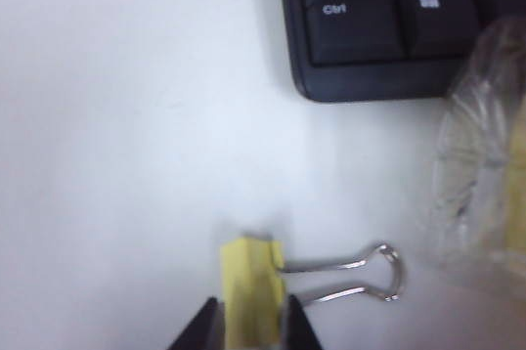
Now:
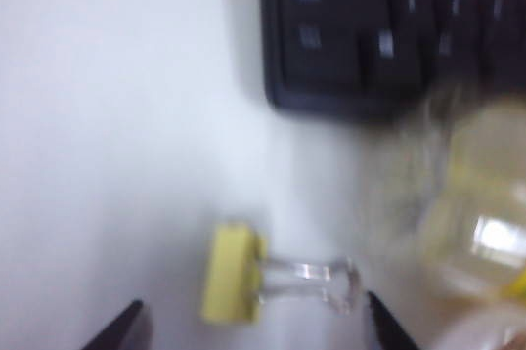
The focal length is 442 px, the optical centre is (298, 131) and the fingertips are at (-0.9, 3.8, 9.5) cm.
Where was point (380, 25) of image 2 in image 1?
out of view
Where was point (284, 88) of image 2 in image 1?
[313, 73]
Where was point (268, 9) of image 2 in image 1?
out of view
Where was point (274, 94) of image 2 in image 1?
[303, 83]
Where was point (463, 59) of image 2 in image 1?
out of view
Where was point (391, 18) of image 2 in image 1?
out of view
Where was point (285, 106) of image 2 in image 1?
[317, 94]
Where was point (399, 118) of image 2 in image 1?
[452, 83]
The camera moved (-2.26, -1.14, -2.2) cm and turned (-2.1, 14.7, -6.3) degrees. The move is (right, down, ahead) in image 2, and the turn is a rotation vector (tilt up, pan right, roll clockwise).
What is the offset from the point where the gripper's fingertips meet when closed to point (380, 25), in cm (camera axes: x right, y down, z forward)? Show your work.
In image 1: out of view, so can't triangulate
Depth ≈ 15.8 cm
Right of the camera = (x − centre x) × depth / focal length = (380 − 298) × 15.8 / 442 = 2.9 cm
Down from the camera = (y − centre y) × depth / focal length = (25 − 131) × 15.8 / 442 = -3.8 cm
From the fingertips = (right, down, depth) − fingertips = (2.9, -3.8, 15.8) − (-0.9, 3.8, 9.5) = (3.8, -7.6, 6.3) cm
Would closing now pinch that exact spot? no
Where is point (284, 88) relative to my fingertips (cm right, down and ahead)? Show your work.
In image 1: (313, 73)
Lens distortion: small
Corrected for the turn = (313, 73) rotated by (2.1, -14.7, 6.3) degrees = (205, 51)
Disparity in x = 205 − 284 = -79 px
Pixels from centre = 205 − 298 = -93 px
Depth = (focal length × move right − pixels from centre × move ahead) / disparity = (442 × (-2.26) − (-93) × (-2.2)) / (-79) = (-998.92 − 204.6) / (-79) = -1203.52 / (-79) = 15.2 cm
Right of the camera = (x − centre x) × depth / focal length = (284 − 298) × 15.2 / 442 = -0.5 cm
Down from the camera = (y − centre y) × depth / focal length = (88 − 131) × 15.2 / 442 = -1.5 cm
From the fingertips = (right, down, depth) − fingertips = (-0.5, -1.5, 15.2) − (-0.9, 3.8, 9.5) = (0.4, -5.3, 5.7) cm
Would closing now pinch that exact spot? no
